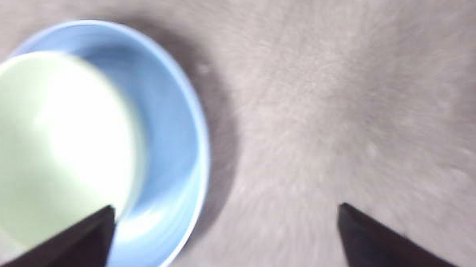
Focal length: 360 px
Please report the distance between the fingertips and the green bowl near (49, 151). Answer in centimetres. Answer: Approximately 21.0 cm
